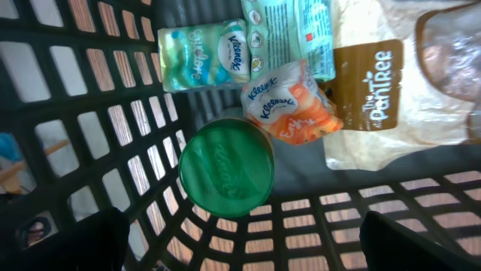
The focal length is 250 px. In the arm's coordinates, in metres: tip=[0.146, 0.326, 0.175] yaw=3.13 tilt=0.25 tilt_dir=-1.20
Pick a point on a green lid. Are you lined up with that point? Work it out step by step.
Green lid: pixel (226, 164)
Spot straight below the gripper: (250, 163)
Offset right in the image: about -0.016 m
Offset up in the image: about -0.002 m
Image right, in the arm's axes = (cos(yaw), sin(yaw)) = (cos(3.13), sin(3.13)) = (-1.000, 0.012)
Image up, in the arm's axes = (-sin(yaw), cos(yaw)) = (-0.012, -1.000)
Move = offset right * image right + offset up * image up = -0.016 * (-1.000, 0.012) + (-0.002) * (-0.012, -1.000) = (0.016, 0.002) m
Goal = tip + move = (0.146, 0.326) + (0.016, 0.002) = (0.162, 0.328) m
Distance to move = sqrt(0.016^2 + 0.002^2) = 0.016 m
Lined up (within 0.02 m)? 0.016 < 0.02, so yes
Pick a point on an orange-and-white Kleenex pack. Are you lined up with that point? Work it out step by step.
Orange-and-white Kleenex pack: pixel (288, 106)
Spot straight below the gripper: (250, 163)
Offset right in the image: about 0.026 m
Offset up in the image: about 0.036 m
Image right, in the arm's axes = (cos(yaw), sin(yaw)) = (cos(3.13), sin(3.13)) = (-1.000, 0.012)
Image up, in the arm's axes = (-sin(yaw), cos(yaw)) = (-0.012, -1.000)
Move = offset right * image right + offset up * image up = 0.026 * (-1.000, 0.012) + 0.036 * (-0.012, -1.000) = (-0.026, -0.036) m
Goal = tip + move = (0.146, 0.326) + (-0.026, -0.036) = (0.120, 0.290) m
Distance to move = sqrt((-0.026)^2 + (-0.036)^2) = 0.044 m
Lined up (within 0.02 m)? 0.044 >= 0.02, so no
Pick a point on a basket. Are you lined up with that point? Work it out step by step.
Basket: pixel (99, 117)
Spot straight below the gripper: (250, 163)
Offset right in the image: about -0.087 m
Offset up in the image: about 0.032 m
Image right, in the arm's axes = (cos(yaw), sin(yaw)) = (cos(3.13), sin(3.13)) = (-1.000, 0.012)
Image up, in the arm's axes = (-sin(yaw), cos(yaw)) = (-0.012, -1.000)
Move = offset right * image right + offset up * image up = -0.087 * (-1.000, 0.012) + 0.032 * (-0.012, -1.000) = (0.087, -0.033) m
Goal = tip + move = (0.146, 0.326) + (0.087, -0.033) = (0.233, 0.293) m
Distance to move = sqrt(0.087^2 + (-0.033)^2) = 0.093 m
Lined up (within 0.02 m)? 0.093 >= 0.02, so no
